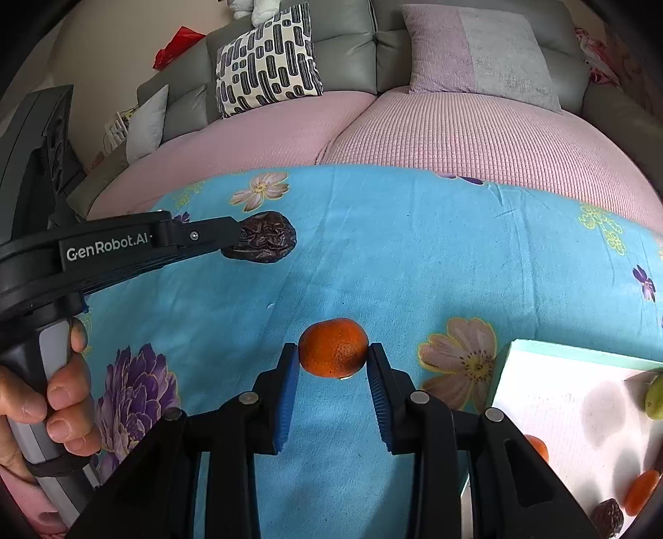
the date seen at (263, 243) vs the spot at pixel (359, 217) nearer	date seen at (263, 243)
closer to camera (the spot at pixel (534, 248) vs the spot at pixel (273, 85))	spot at pixel (534, 248)
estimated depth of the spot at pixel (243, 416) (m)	0.07
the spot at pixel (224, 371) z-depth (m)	0.18
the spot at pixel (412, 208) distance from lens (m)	0.23
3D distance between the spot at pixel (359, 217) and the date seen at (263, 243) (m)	0.11
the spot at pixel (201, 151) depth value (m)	0.54
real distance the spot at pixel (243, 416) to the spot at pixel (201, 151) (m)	0.69
